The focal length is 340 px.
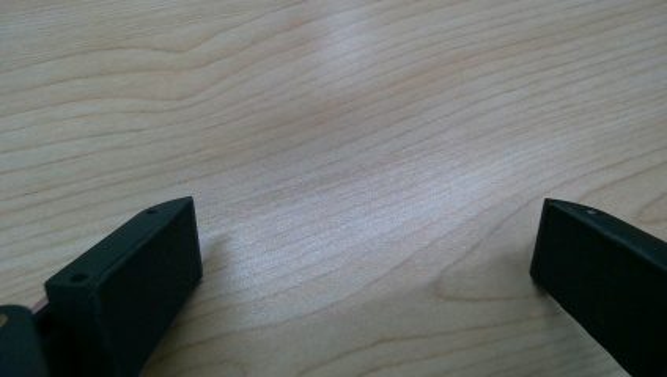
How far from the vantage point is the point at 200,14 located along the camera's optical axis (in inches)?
5.71

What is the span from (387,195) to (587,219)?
51 millimetres

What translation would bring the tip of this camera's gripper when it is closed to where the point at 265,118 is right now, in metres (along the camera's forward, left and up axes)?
(0.007, 0.034, 0.032)

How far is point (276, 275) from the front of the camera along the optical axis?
96 millimetres

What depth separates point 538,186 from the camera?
0.108 m

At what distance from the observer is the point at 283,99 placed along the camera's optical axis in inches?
4.88

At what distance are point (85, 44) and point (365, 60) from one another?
4.47 inches

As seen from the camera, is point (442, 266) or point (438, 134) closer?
point (442, 266)

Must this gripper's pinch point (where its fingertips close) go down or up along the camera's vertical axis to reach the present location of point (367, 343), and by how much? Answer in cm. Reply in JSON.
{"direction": "down", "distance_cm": 3.2}

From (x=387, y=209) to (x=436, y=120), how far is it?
39 millimetres

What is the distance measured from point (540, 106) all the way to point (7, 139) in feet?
0.615

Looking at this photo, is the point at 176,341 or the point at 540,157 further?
the point at 540,157

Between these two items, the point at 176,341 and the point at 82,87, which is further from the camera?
the point at 82,87

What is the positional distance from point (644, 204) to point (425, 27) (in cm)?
9.9

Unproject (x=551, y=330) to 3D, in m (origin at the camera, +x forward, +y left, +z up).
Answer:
(0.089, -0.057, -0.037)

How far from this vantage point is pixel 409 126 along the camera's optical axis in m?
0.119

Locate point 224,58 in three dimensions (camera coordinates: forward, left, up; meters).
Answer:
(0.133, 0.043, 0.051)

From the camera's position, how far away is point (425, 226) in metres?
0.102

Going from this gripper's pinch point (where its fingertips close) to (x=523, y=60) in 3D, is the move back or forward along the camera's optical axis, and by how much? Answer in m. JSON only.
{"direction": "forward", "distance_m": 0.019}

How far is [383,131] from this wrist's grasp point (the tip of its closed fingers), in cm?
2.9

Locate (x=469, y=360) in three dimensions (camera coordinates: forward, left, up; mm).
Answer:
(86, -34, -44)

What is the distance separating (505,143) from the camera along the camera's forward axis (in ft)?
0.378

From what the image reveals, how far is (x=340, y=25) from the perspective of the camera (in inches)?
5.57

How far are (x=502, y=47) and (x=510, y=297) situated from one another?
0.098 m

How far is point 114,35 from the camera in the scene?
140 millimetres
